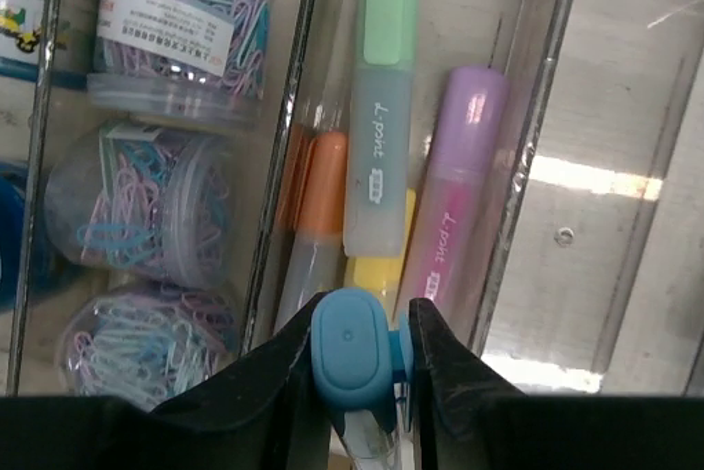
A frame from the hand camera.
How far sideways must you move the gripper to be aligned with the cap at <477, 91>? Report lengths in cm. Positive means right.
3.7
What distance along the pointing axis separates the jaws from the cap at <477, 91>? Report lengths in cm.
10.0
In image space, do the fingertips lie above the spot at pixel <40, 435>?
Yes.
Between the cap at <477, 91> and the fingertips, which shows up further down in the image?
The fingertips.
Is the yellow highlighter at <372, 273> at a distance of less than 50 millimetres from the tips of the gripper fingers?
No.
